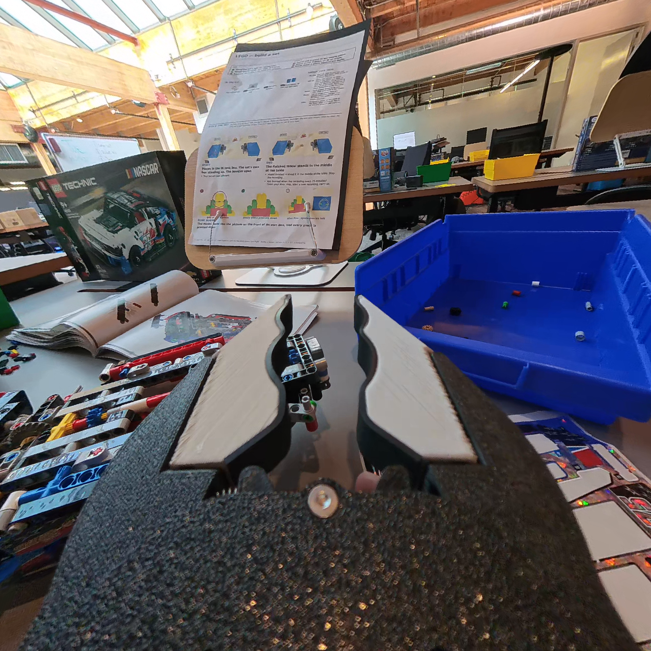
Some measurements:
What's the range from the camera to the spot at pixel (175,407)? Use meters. 0.075m
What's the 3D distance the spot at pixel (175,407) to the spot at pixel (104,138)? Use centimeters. 395.3cm
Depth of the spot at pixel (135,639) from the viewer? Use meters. 0.037m
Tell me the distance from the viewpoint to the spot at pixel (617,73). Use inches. 178.5in
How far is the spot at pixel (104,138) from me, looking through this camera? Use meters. 2.758m
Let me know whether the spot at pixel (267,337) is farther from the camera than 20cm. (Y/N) N
